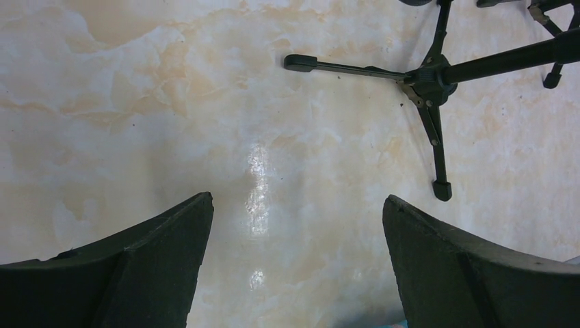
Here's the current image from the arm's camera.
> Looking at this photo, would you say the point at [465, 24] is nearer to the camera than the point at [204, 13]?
No.
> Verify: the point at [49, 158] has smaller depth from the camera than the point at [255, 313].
Yes.
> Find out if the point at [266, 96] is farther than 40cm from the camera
No.
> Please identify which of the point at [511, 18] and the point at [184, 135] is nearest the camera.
The point at [184, 135].
